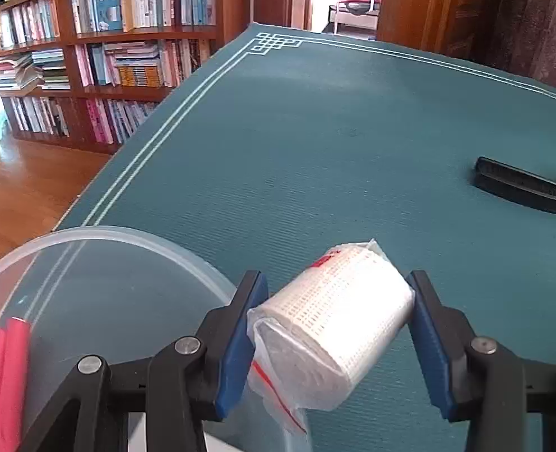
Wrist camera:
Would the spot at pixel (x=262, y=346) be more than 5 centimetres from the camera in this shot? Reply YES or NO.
YES.
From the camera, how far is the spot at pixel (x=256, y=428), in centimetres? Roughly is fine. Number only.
13
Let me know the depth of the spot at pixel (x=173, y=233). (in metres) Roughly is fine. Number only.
0.23
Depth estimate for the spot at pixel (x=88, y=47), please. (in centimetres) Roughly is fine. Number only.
118
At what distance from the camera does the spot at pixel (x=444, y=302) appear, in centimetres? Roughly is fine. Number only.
18
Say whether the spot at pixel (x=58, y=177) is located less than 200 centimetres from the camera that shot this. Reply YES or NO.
YES.
